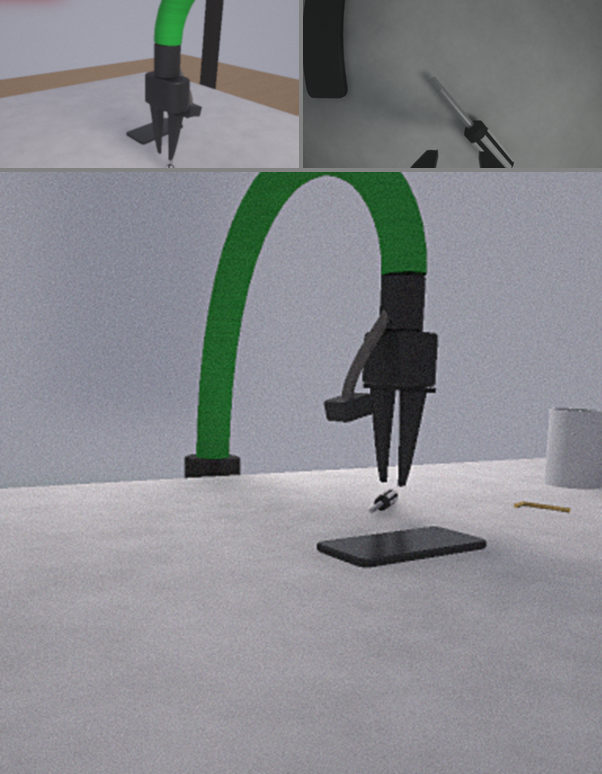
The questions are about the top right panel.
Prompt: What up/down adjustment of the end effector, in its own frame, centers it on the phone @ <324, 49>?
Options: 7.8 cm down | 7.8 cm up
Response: 7.8 cm up

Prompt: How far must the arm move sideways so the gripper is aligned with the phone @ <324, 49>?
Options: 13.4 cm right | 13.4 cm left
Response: 13.4 cm left

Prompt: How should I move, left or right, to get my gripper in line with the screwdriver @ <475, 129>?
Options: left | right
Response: right

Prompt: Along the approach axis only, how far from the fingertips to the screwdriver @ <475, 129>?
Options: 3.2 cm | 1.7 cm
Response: 1.7 cm

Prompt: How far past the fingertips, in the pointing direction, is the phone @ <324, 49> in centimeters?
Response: 2.7 cm

